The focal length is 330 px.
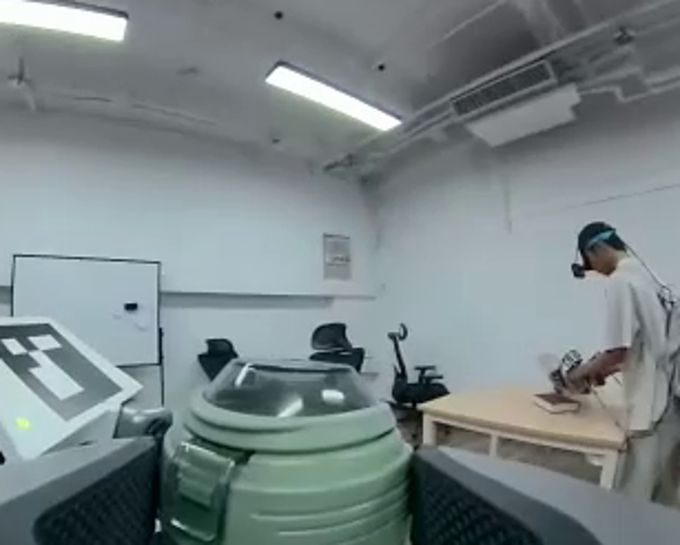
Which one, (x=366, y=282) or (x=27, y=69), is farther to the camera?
(x=366, y=282)

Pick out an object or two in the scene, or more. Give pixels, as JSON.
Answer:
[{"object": "lid", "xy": [289, 466]}]

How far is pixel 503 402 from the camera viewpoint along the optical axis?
1.780 metres

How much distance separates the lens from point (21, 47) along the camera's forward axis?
164.4cm

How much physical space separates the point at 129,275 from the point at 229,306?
3.600 ft

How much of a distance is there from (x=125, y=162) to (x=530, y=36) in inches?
153.84

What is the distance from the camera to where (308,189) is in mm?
4099

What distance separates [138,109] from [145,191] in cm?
81.5

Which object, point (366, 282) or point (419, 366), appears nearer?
point (419, 366)

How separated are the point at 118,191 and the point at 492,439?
3.886 m

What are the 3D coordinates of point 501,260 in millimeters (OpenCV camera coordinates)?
(1696, -133, 3413)

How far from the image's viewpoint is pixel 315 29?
7.837ft

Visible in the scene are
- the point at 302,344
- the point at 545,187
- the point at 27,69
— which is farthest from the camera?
the point at 302,344

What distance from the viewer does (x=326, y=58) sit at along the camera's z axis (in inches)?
107.15

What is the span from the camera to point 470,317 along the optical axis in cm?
364.2

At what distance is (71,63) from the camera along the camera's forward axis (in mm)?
2027

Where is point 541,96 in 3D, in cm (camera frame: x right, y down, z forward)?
(168.0, -142.3, 242.7)

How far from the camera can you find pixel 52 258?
213.2 centimetres
